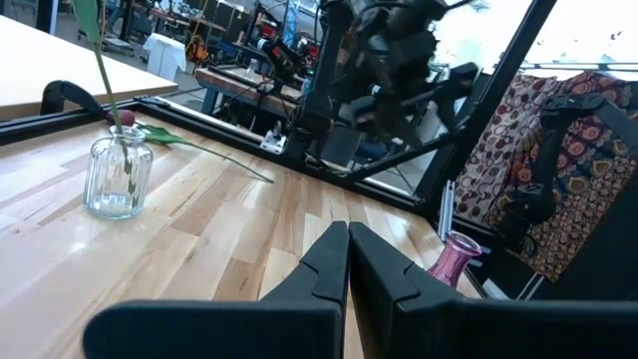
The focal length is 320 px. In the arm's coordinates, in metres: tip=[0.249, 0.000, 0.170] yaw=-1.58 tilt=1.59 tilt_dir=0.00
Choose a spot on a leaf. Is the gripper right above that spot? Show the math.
Leaf: pixel (90, 16)
Spot straight below the gripper: below the picture
Gap right in the picture ≈ -0.242 m
Gap up in the picture ≈ 0.223 m
Picture right, in the arm's axes = (cos(yaw), sin(yaw)) = (cos(-1.58), sin(-1.58)) = (-0.009, -1.000)
Picture up, in the arm's axes = (-sin(yaw), cos(yaw)) = (1.000, -0.009)
Move = gap right × picture right + gap up × picture up = -0.242 × (-0.009, -1.000) + 0.223 × (1.000, -0.009) = (0.225, 0.240) m
New position = tip + move = (0.249, 0.000) + (0.225, 0.240) = (0.474, 0.240) m
Distance to move = √(0.225² + 0.240²) = 0.329 m
Lined up (within 0.02 m)? 0.329 ≥ 0.02, so no
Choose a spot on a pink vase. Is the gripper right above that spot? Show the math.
Pink vase: pixel (462, 248)
Spot straight below the gripper: below the picture
Gap right in the picture ≈ 0.124 m
Gap up in the picture ≈ 0.131 m
Picture right, in the arm's axes = (cos(yaw), sin(yaw)) = (cos(-1.58), sin(-1.58)) = (-0.009, -1.000)
Picture up, in the arm's axes = (-sin(yaw), cos(yaw)) = (1.000, -0.009)
Move = gap right × picture right + gap up × picture up = 0.124 × (-0.009, -1.000) + 0.131 × (1.000, -0.009) = (0.130, -0.125) m
New position = tip + move = (0.249, 0.000) + (0.130, -0.125) = (0.379, -0.125) m
Distance to move = √(0.130² + (-0.125)²) = 0.180 m
Lined up (within 0.02 m)? 0.180 ≥ 0.02, so no
